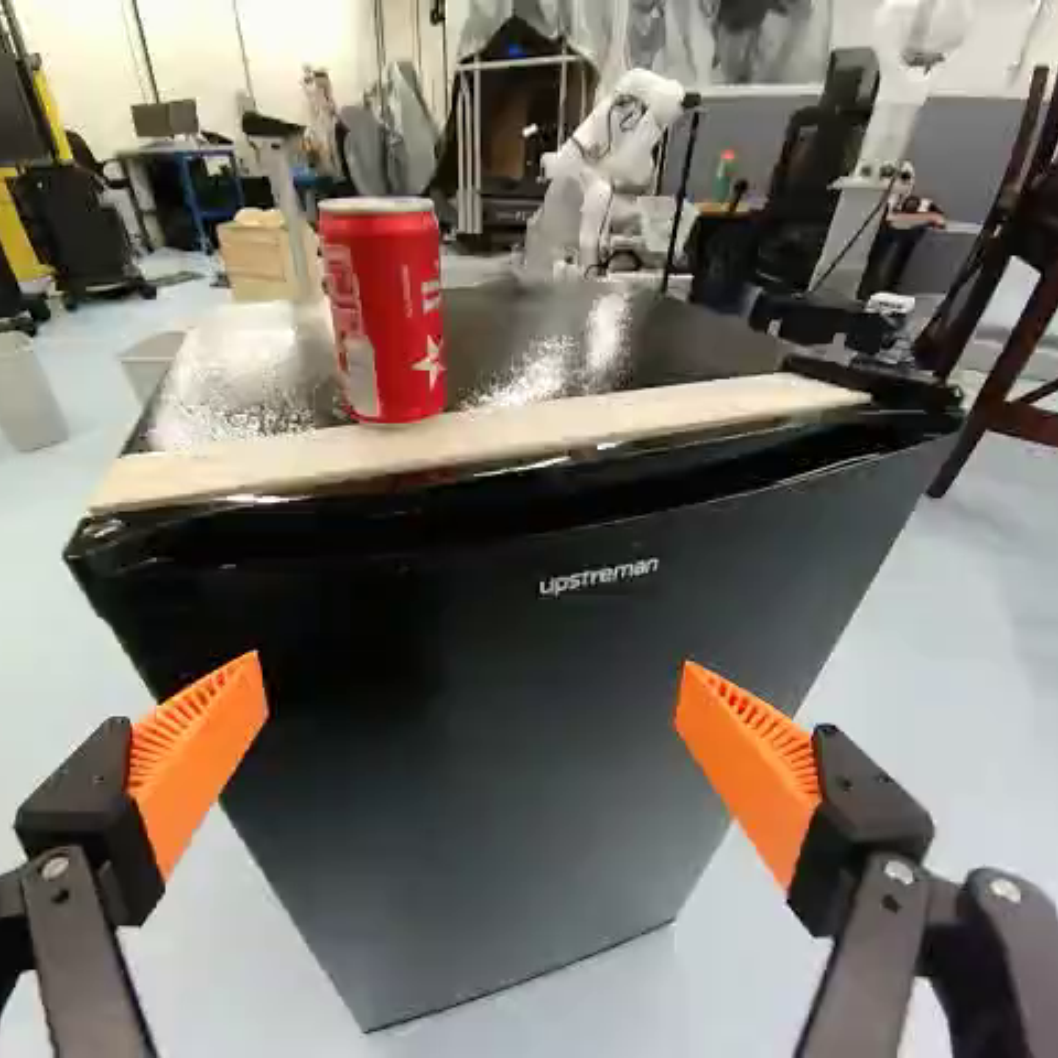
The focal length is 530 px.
Guess how far the shut fridge located at column 633, row 331 is from the lens. In inches, please. Leave out the unit.
=> 17.4
Can the hand, opened 0.9in, get around the can located at column 384, row 320?
=> no
Range to the can located at column 384, row 320? In inches, please. Leave out the unit.
=> 10.1
